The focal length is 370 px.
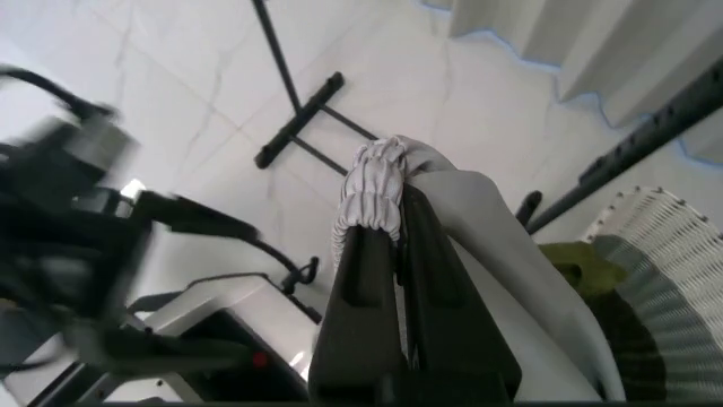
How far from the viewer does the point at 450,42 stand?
1281 millimetres

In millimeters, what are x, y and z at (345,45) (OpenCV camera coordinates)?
(-42, -563, 1306)

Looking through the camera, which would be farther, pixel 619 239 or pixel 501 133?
pixel 501 133

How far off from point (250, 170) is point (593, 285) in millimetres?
958

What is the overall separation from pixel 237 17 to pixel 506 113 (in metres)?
1.047

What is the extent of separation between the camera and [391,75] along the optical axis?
4.097 ft

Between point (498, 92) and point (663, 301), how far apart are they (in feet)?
2.505

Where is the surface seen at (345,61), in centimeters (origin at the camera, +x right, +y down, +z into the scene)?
(-4.2, -49.7, 128.1)

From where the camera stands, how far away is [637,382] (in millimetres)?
750

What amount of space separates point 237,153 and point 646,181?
1.247m

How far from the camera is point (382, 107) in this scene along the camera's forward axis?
3.951ft

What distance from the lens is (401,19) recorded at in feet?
4.373

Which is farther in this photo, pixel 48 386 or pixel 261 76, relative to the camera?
pixel 261 76

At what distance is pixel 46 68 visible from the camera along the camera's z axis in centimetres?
135.9

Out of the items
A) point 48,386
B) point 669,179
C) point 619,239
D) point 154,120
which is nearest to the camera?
point 48,386

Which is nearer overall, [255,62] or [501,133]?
[501,133]

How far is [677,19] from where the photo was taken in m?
0.835

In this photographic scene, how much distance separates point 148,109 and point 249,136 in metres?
0.395

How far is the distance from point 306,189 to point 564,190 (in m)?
0.763

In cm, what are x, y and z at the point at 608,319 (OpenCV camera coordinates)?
(56.2, 26.0, 80.4)

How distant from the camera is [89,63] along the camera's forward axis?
135.7 centimetres

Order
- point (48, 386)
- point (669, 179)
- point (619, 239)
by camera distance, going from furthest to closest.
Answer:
1. point (669, 179)
2. point (619, 239)
3. point (48, 386)

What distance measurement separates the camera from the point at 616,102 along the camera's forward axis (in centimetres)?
106.9
